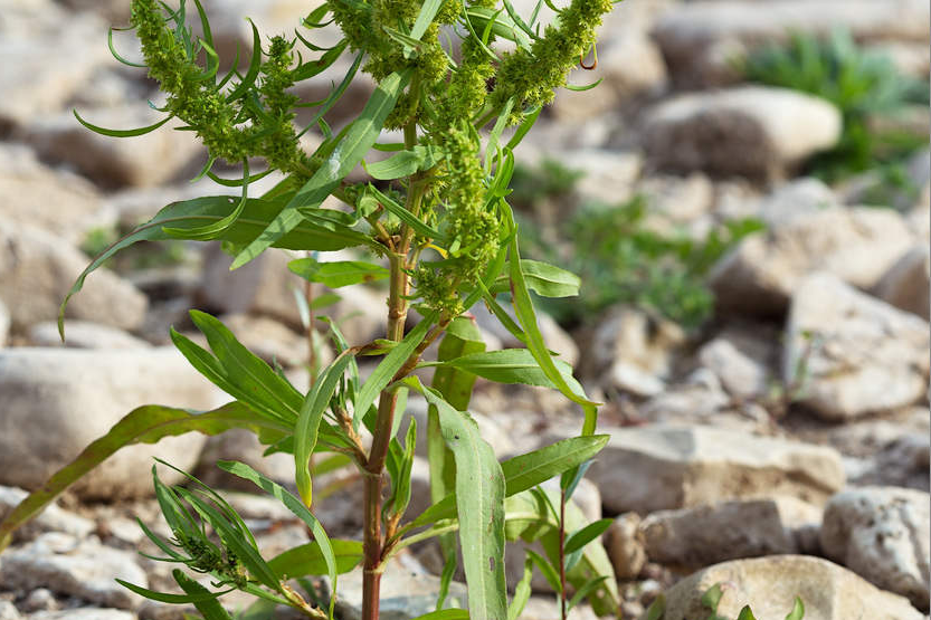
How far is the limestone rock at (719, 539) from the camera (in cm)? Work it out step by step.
Opposite edges: (644, 547), (821, 519)
Actual size ≈ 38.6 cm
Size in pixels = √((821 − 644)² + (547 − 519)²) = 179 px
Focal length ≈ 1380 px
Distance = focal length × actual size ÷ size in pixels = 1380 × 38.6 ÷ 179 = 297.6 cm
